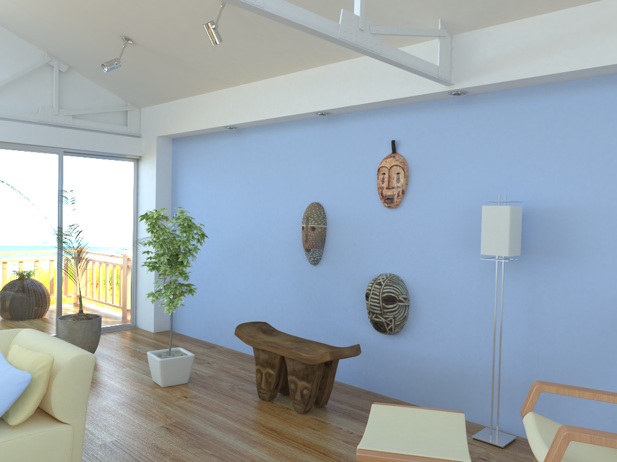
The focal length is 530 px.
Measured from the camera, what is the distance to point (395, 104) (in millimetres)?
3969

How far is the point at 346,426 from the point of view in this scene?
347 cm

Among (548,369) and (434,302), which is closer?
(548,369)

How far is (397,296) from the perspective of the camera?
3.87 m

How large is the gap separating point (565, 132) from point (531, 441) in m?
1.83

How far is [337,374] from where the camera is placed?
174 inches

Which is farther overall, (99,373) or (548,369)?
(99,373)

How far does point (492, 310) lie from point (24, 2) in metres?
4.53

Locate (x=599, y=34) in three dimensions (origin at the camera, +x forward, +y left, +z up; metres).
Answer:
(2.86, -1.56, 1.05)

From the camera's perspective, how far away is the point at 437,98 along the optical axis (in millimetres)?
3716

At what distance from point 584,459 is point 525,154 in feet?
6.02

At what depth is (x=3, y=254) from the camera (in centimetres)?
520

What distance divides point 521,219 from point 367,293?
1243mm

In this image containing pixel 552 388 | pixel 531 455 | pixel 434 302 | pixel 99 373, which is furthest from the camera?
pixel 99 373

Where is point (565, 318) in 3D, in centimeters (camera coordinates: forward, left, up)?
(318, -153, -52)

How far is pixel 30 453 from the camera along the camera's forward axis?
2.45m

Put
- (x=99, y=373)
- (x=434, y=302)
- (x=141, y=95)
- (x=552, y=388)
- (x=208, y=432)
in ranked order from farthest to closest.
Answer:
(x=141, y=95) > (x=99, y=373) > (x=434, y=302) > (x=208, y=432) > (x=552, y=388)

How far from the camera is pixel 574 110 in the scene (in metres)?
3.13

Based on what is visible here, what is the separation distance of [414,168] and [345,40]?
1427mm

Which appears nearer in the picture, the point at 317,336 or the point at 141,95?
the point at 317,336

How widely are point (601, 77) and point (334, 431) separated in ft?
8.65

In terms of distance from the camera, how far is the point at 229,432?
3.33 m

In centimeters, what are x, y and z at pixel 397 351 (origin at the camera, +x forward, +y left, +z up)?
(400, -67, -90)
